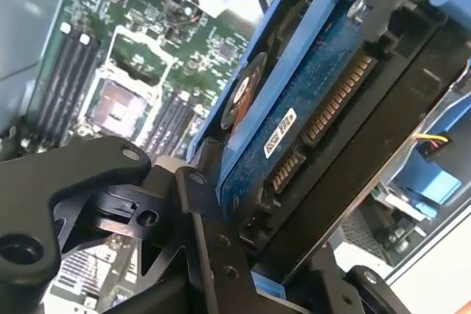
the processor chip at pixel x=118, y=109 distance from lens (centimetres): 43.8
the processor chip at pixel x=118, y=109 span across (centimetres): 4.8
